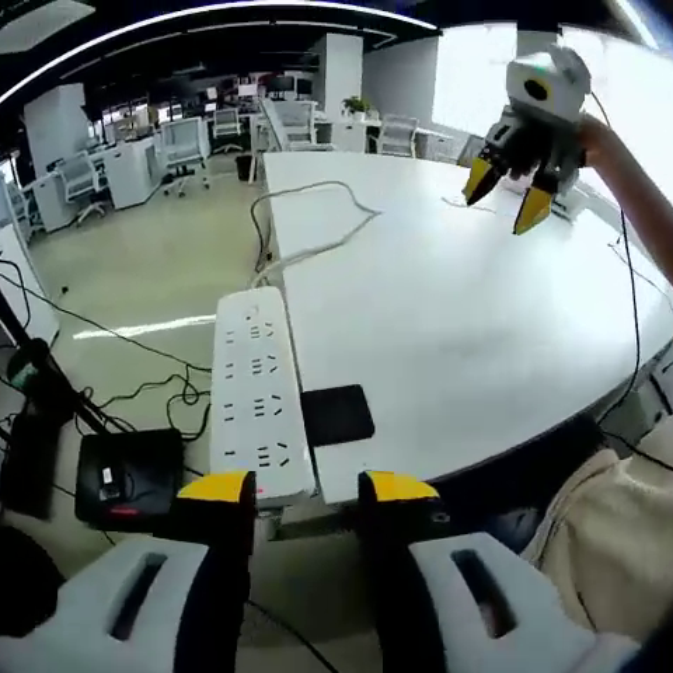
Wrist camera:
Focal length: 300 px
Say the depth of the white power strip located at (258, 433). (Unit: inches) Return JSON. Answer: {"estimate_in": 8.3}
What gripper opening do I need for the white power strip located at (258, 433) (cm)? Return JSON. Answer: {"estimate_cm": 7.2}
